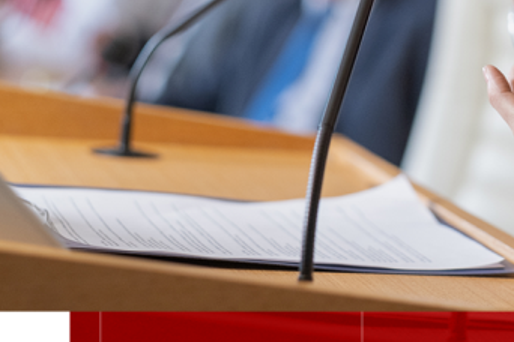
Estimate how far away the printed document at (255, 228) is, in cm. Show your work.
Endpoints: (13, 185), (500, 265)
True size ≈ 31.3 cm
Apparent size = √((500 - 13)² + (265 - 185)²) = 494 px
Focal length ≈ 2340 px
Depth = focal length × true size / apparent size = 2340 × 31.3 / 494 = 148.3 cm
